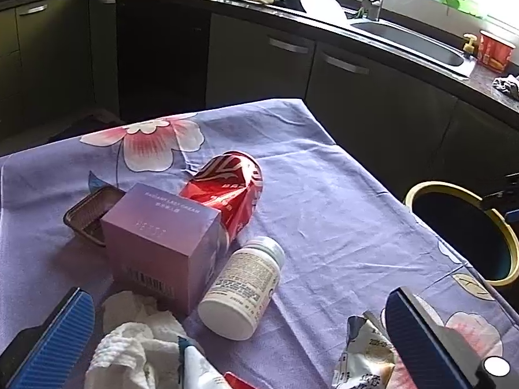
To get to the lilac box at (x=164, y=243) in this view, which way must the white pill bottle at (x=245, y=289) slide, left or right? left
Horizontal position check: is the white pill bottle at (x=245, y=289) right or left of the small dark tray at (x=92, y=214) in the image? right
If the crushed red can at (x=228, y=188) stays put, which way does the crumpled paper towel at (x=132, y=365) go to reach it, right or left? right
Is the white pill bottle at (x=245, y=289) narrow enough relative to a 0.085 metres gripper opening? yes
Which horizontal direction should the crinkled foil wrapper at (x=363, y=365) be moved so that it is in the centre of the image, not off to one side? left
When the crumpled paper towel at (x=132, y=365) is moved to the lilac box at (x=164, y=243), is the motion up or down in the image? up
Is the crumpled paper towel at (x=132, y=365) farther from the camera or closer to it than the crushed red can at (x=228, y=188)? closer
